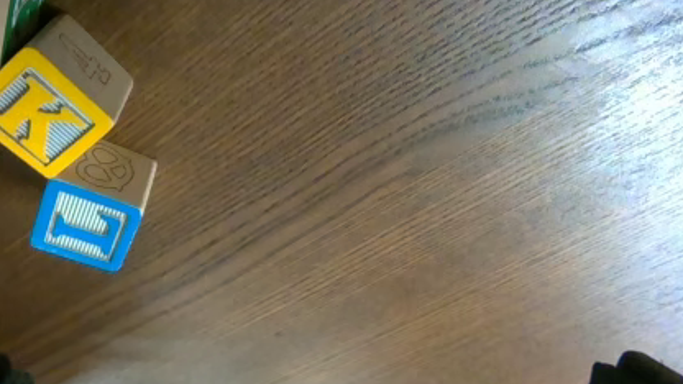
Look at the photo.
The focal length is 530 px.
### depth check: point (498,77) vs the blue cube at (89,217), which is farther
I think point (498,77).

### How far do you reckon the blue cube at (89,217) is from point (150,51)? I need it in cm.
approx 5.6 cm

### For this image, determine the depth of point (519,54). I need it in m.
It's roughly 0.183 m from the lens.

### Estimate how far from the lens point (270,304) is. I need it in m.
It's about 0.236 m away.

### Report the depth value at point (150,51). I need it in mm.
Roughly 163 mm.

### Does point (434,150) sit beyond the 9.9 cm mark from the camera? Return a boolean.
True

